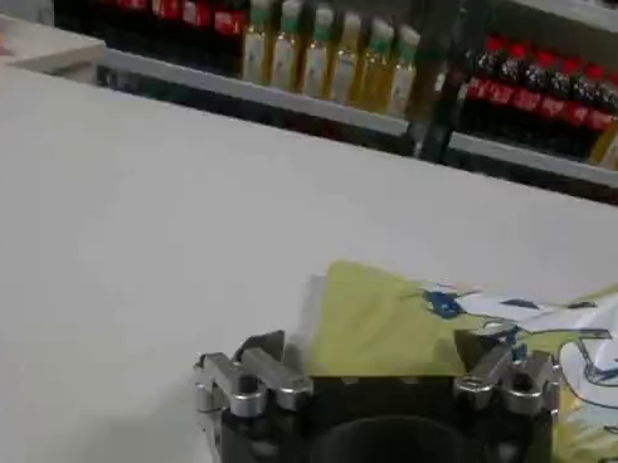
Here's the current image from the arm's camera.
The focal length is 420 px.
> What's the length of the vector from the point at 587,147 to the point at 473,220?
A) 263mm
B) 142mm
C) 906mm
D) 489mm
C) 906mm
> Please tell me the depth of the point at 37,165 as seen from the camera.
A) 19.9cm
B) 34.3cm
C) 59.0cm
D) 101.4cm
B) 34.3cm
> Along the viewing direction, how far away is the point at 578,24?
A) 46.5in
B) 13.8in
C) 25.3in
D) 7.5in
A) 46.5in
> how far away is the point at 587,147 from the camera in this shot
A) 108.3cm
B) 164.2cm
A) 108.3cm
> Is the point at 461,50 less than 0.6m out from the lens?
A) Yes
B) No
B) No
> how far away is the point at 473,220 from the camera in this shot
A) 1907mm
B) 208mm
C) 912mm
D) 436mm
D) 436mm
